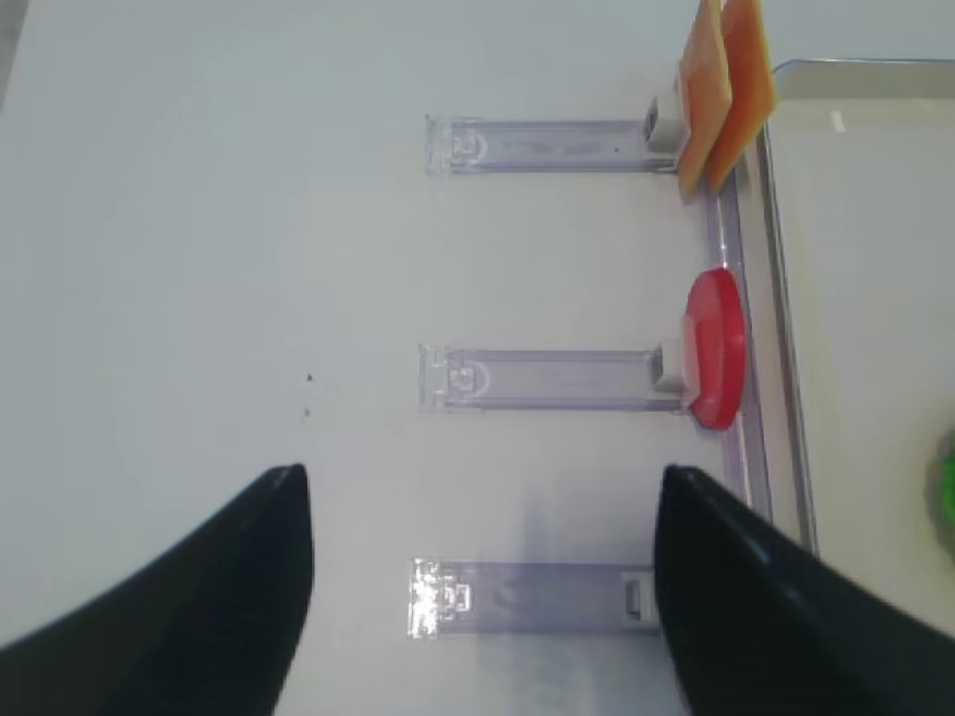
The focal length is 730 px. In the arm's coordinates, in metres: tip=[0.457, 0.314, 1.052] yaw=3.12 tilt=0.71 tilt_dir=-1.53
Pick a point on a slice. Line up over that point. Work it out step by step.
Slice: pixel (743, 36)
Where the gripper would land: (507, 553)
Offset right in the picture ≈ 0.130 m
Offset up in the picture ≈ 0.252 m
Picture right, in the arm's axes = (cos(yaw), sin(yaw)) = (cos(3.12), sin(3.12)) = (-1.000, 0.022)
Picture up, in the arm's axes = (-sin(yaw), cos(yaw)) = (-0.022, -1.000)
Move = offset right * picture right + offset up * picture up = 0.130 * (-1.000, 0.022) + 0.252 * (-0.022, -1.000) = (-0.136, -0.249) m
Target = tip + move = (0.457, 0.314) + (-0.136, -0.249) = (0.321, 0.065) m
Distance to move = sqrt((-0.136)^2 + (-0.249)^2) = 0.284 m
Lined up already (within 0.02 m)? 0.284 >= 0.02, so no
